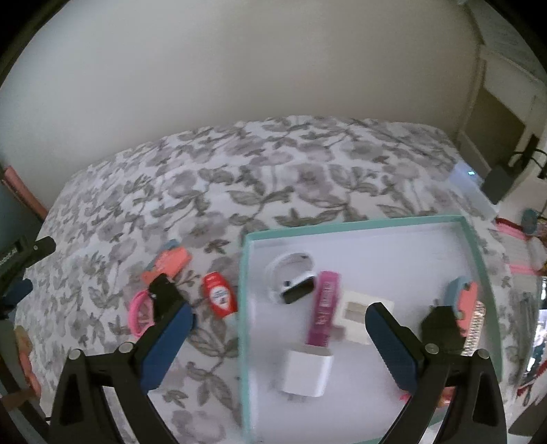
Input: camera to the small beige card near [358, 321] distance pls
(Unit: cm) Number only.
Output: 16.3
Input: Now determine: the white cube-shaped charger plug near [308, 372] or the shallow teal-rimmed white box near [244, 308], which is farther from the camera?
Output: shallow teal-rimmed white box
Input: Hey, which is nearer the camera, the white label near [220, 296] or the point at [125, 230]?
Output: white label near [220, 296]
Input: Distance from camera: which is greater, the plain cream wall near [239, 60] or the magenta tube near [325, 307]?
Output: plain cream wall
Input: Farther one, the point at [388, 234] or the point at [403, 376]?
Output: point at [388, 234]
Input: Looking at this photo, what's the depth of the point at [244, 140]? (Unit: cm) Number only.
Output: 38.7
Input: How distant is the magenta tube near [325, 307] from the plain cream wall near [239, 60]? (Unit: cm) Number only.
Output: 47.5
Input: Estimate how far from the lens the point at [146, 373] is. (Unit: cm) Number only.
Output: 5.2
